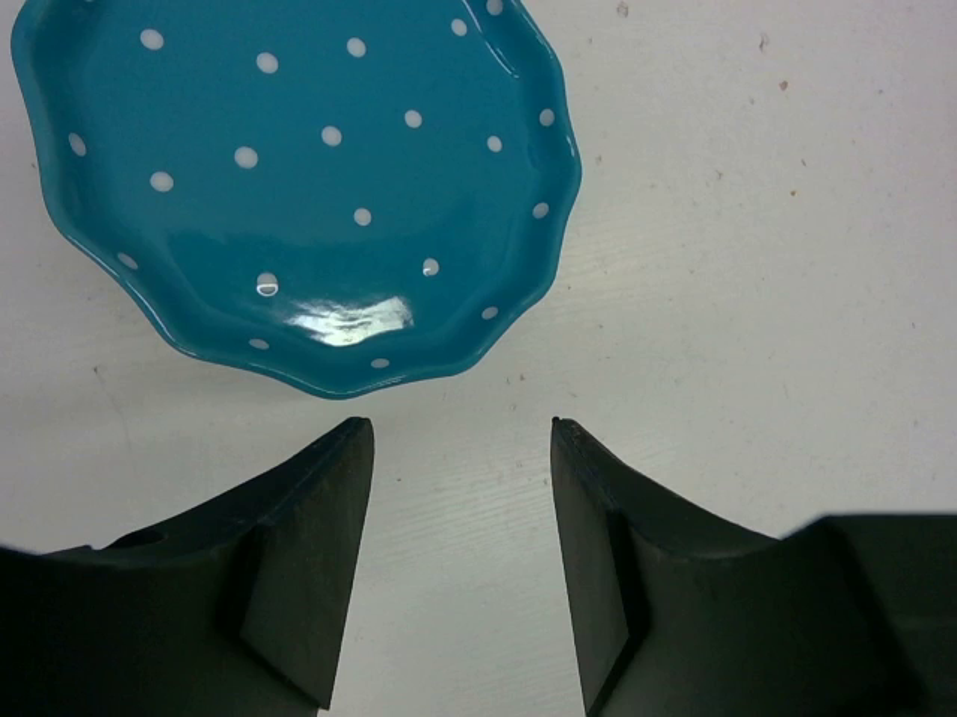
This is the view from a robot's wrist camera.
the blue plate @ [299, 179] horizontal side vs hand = left
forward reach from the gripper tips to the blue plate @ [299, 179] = 0.11 meters
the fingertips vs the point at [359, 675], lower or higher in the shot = higher
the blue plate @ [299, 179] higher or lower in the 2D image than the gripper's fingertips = higher
